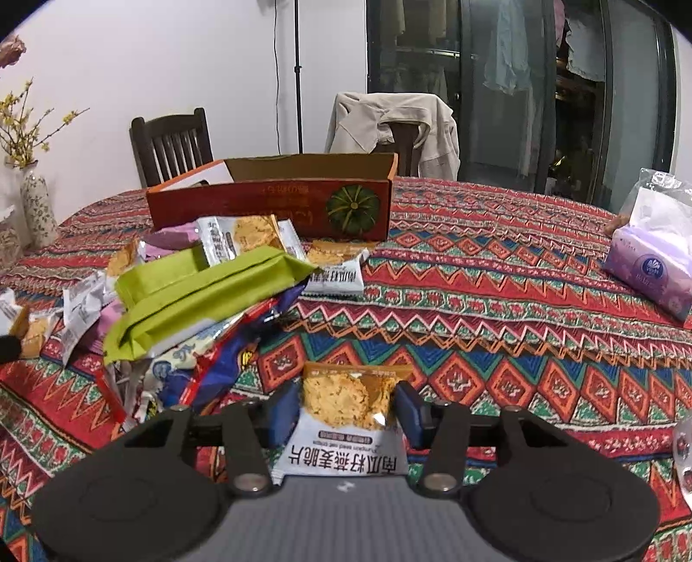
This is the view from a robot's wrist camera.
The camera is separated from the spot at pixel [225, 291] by 181 mm.
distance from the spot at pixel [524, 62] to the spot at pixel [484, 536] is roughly 2698 mm
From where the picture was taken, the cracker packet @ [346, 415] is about 123 mm away.
